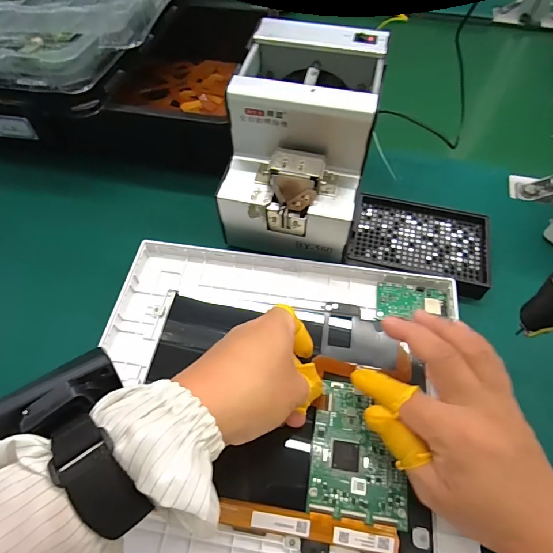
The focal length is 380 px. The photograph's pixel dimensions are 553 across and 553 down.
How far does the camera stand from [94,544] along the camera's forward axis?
6.63 inches

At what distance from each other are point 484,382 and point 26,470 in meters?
0.25

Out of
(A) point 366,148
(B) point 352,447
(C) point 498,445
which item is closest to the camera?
(C) point 498,445

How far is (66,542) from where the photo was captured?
6.15 inches

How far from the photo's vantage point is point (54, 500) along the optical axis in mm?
156

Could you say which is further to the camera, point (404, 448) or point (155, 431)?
point (404, 448)

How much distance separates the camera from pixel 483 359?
24.5 cm

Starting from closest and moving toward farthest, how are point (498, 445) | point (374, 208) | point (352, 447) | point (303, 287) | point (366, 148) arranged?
1. point (498, 445)
2. point (352, 447)
3. point (366, 148)
4. point (303, 287)
5. point (374, 208)

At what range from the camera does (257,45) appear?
34.8cm

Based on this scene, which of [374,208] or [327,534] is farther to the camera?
[374,208]

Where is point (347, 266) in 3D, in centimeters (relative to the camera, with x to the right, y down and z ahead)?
(6.9, -0.9, 36.7)

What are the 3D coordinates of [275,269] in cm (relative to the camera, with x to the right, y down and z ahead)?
(-0.1, -0.7, 37.1)

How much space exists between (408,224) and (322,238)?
11.3 centimetres

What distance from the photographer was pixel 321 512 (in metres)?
0.26

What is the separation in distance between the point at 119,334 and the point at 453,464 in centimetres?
27.9

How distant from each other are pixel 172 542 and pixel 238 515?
1.92 inches

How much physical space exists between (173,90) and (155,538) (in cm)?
54.2

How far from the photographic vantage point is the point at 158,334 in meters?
0.34

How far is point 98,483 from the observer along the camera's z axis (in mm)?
164

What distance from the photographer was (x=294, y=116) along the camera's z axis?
0.31 m

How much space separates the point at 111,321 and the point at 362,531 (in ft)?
0.84

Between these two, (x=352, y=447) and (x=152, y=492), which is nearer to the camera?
(x=152, y=492)

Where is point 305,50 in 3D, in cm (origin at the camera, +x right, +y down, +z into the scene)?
(2.7, -21.1, 35.1)
